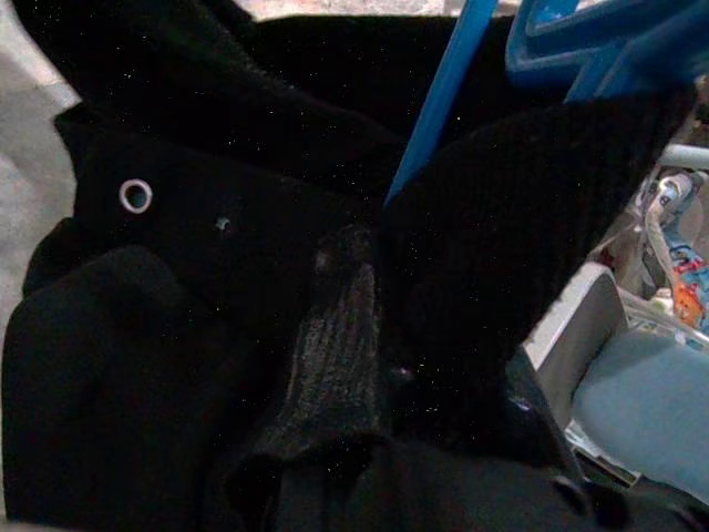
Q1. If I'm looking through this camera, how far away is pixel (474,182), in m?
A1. 0.057 m.

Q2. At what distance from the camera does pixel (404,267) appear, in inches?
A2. 2.5 in.

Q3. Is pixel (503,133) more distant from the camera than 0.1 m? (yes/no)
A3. No.

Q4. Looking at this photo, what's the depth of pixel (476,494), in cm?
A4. 5.0 cm.

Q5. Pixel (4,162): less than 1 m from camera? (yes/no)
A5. Yes.

